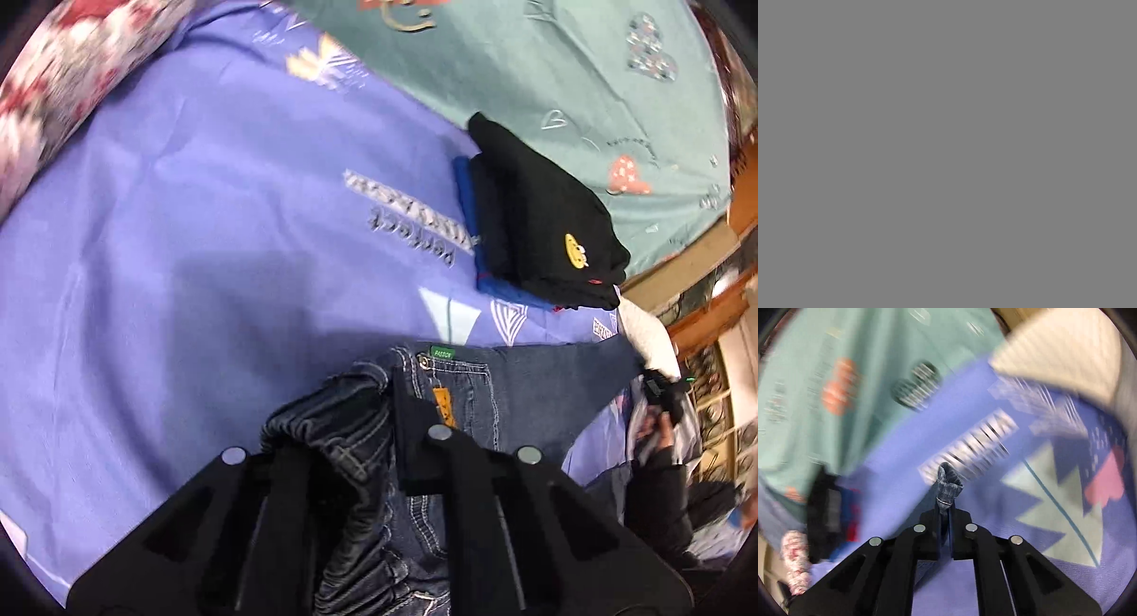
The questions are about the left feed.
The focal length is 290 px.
The 3D distance between the purple bedsheet at (188, 283) and pixel (499, 116) comes to 48.6 centimetres.
The 3D distance between pixel (458, 260) and pixel (565, 249) comes to 12.0 centimetres.
The 3D distance between pixel (504, 263) and pixel (293, 385) comes to 22.3 centimetres.
The 3D distance between pixel (519, 147) and pixel (358, 115) comes to 19.4 centimetres.
From the viewpoint, pixel (499, 116) is farther than the purple bedsheet at (188, 283) by approximately 21.9 centimetres.
